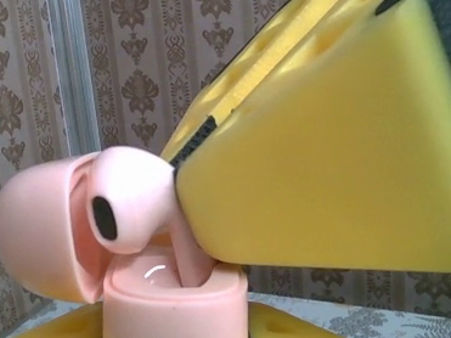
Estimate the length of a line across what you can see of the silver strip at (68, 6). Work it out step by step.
Physical span ≈ 5.1 cm
Endpoints: (49, 10), (80, 5)
Span in pixels = √((80 - 49)² + (10 - 5)²) = 31 px
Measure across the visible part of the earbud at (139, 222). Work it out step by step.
Physical span ≈ 1.2 cm
Endpoints: (99, 241), (178, 205)
Span in pixels = √((178 - 99)² + (241 - 205)²) = 87 px
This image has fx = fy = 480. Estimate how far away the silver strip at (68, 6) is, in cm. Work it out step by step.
Depth = focal length · physical span / span in pixels = 480 · 5.1 / 31 = 79.0 cm
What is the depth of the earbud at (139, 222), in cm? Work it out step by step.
Depth = focal length · physical span / span in pixels = 480 · 1.2 / 87 = 6.6 cm
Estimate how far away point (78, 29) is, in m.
0.780
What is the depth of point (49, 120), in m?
0.773
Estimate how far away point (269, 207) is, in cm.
6.1
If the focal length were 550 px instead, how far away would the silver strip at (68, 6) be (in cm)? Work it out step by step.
Depth = focal length · physical span / span in pixels = 550 · 5.1 / 31 = 90.5 cm
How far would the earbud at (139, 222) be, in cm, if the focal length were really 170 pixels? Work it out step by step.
Depth = focal length · physical span / span in pixels = 170 · 1.2 / 87 = 2.3 cm
